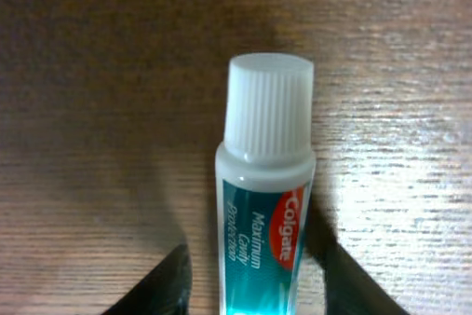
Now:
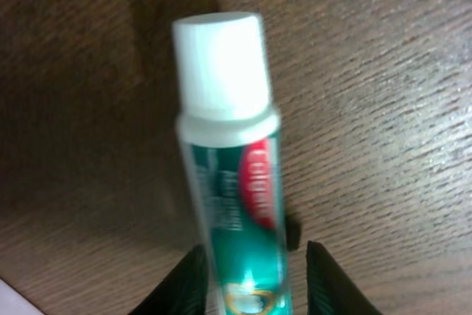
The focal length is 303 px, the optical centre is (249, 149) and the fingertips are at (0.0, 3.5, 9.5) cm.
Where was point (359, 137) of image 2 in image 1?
[345, 168]
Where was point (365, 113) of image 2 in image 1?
[362, 148]
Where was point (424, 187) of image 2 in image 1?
[374, 240]
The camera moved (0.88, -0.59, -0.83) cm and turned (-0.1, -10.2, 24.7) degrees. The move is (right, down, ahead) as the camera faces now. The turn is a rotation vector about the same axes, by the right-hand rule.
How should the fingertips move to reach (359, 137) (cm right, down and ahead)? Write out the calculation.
Match in image 1: (345, 168)
Lens distortion: small
Corrected for the turn = (345, 168) rotated by (0.1, 10.2, -24.7) degrees = (406, 112)
Shift in x = 406 − 359 = 47 px
Pixels from centre = 406 − 249 = 157 px
Depth = (focal length × move right − pixels from centre × move ahead) ÷ shift = (303 × 0.88 − 157 × (-0.83)) ÷ 47 = (266.64 − (-130.31)) ÷ 47 = 396.95 ÷ 47 = 8.4 cm
Right of the camera = (x − centre x) × depth ÷ focal length = (359 − 249) × 8.4 ÷ 303 = 3.0 cm
Down from the camera = (y − centre y) × depth ÷ focal length = (137 − 149) × 8.4 ÷ 303 = -0.3 cm
From the fingertips = (right, down, depth) − fingertips = (3.0, -0.3, 8.4) − (0.0, 3.5, 9.5) = (3.0, -3.8, -1.1) cm
Is that point where the fingertips would close? no
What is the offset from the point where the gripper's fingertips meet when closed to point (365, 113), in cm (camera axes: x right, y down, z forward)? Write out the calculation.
Match in image 1: (362, 148)
Lens distortion: small
Corrected for the turn = (362, 148) rotated by (0.1, 10.2, -24.7) degrees = (415, 84)
Shift in x = 415 − 365 = 50 px
Pixels from centre = 415 − 249 = 166 px
Depth = (focal length × move right − pixels from centre × move ahead) ÷ shift = (303 × 0.88 − 166 × (-0.83)) ÷ 50 = (266.64 − (-137.78)) ÷ 50 = 404.42 ÷ 50 = 8.1 cm
Right of the camera = (x − centre x) × depth ÷ focal length = (365 − 249) × 8.1 ÷ 303 = 3.1 cm
Down from the camera = (y − centre y) × depth ÷ focal length = (113 − 149) × 8.1 ÷ 303 = -1.0 cm
From the fingertips = (right, down, depth) − fingertips = (3.1, -1.0, 8.1) − (0.0, 3.5, 9.5) = (3.1, -4.5, -1.4) cm
Is that point where the fingertips would close? no
